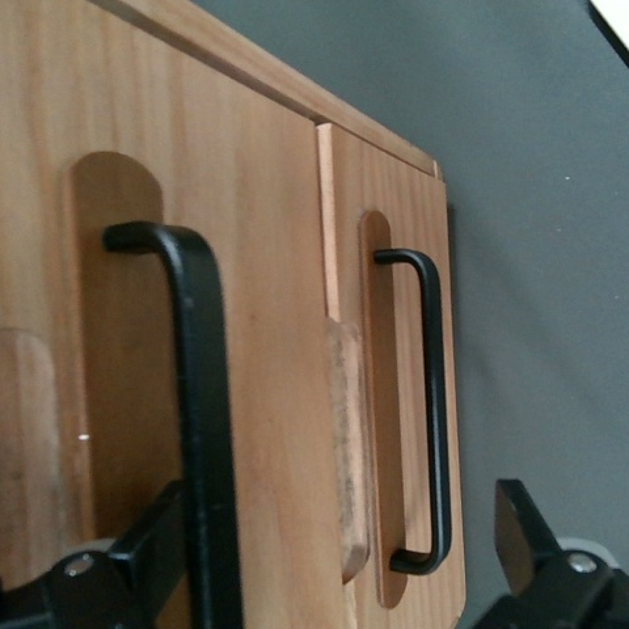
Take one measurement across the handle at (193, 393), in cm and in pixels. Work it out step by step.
True size ≈ 9.7 cm
Endpoints: (153, 223), (242, 599)
Apparent size = √((242 - 153)² + (599 - 223)²) = 386 px
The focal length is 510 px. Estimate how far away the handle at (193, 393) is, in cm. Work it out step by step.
Distance = focal length · true size / apparent size = 510 · 9.7 / 386 = 12.8 cm
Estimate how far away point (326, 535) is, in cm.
21.7
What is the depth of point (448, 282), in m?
0.355
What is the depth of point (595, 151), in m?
0.323
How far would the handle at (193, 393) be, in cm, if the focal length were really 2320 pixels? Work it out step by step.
Distance = focal length · true size / apparent size = 2320 · 9.7 / 386 = 58.3 cm
